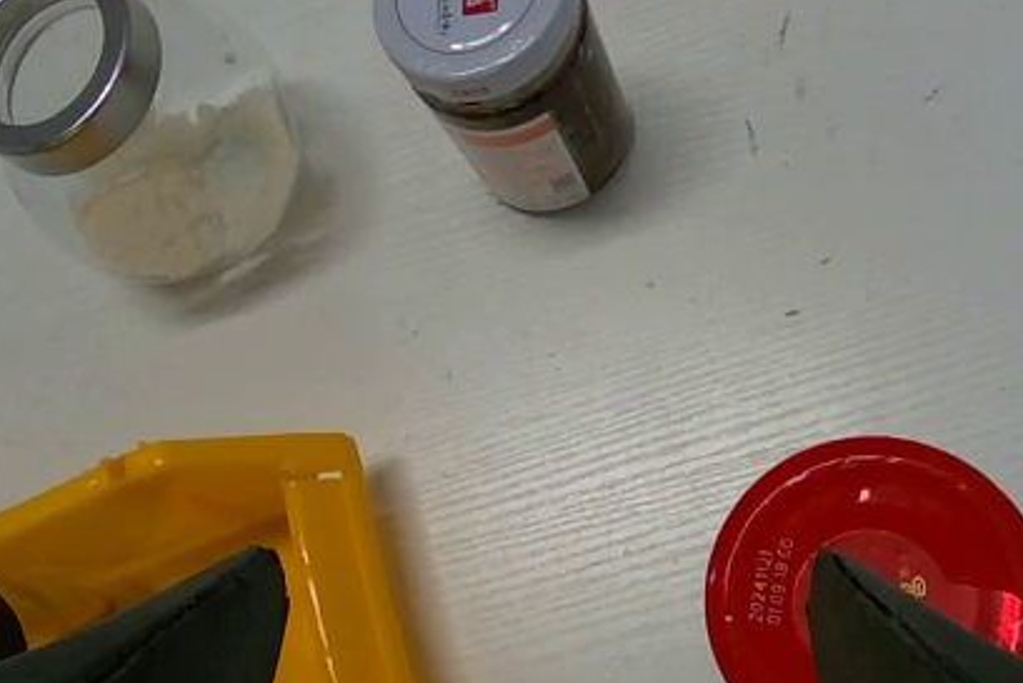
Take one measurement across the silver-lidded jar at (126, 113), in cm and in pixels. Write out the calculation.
Physical span ≈ 9.4 cm
Edges: (60, 240), (184, 3)
Span in the image = √((184 − 60)² + (240 − 3)²) = 267 px
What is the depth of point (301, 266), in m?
0.39
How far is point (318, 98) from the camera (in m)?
0.40
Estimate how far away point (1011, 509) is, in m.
0.19
